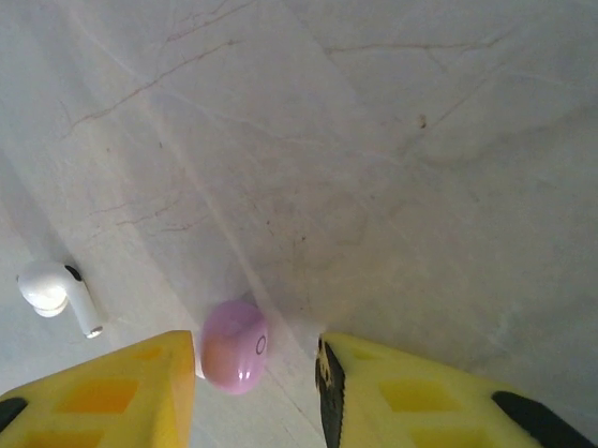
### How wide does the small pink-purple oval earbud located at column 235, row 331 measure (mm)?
around 15 millimeters

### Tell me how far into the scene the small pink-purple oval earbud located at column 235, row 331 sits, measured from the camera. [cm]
around 9.5 centimeters

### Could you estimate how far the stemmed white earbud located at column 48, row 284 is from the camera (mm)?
around 138 millimeters

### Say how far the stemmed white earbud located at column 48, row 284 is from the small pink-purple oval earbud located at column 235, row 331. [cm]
around 7.6 centimeters

